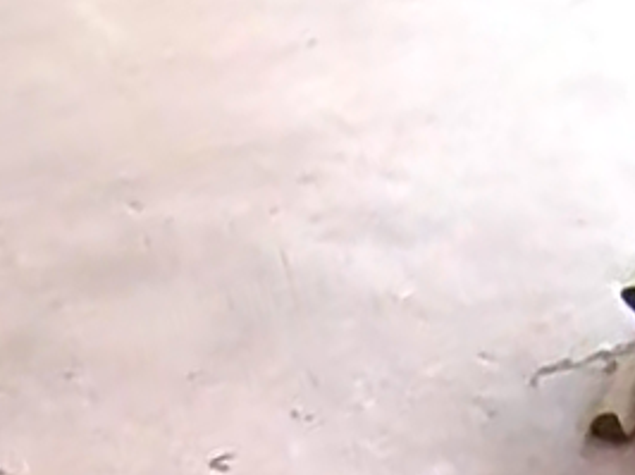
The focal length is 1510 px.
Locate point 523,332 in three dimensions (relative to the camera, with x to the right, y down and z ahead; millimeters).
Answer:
(160, 74, 1168)

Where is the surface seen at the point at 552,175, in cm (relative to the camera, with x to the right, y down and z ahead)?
(21.1, -5.6, 135.6)

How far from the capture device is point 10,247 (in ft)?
4.23

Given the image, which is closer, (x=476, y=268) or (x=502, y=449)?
(x=502, y=449)

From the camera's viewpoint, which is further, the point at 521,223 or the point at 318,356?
the point at 521,223

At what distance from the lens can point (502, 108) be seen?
1466mm

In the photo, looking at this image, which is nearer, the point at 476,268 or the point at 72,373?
the point at 72,373

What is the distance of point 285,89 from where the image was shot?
1556mm

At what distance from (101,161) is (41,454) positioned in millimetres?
412

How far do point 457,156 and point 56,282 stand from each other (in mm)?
399

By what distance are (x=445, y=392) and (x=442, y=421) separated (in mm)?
33

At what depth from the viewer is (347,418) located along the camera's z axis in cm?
108.4

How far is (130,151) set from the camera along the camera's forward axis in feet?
4.66

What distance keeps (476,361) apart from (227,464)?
21.6 centimetres

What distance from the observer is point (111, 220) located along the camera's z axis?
1313 mm

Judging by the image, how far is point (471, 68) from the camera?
155.6 centimetres

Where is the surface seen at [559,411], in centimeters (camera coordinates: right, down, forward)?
(17.5, 12.6, 109.0)

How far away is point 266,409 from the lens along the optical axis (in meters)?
1.08

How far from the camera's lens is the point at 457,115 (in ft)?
4.87

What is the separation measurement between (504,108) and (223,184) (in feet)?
0.98

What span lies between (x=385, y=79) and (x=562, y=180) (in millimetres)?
286
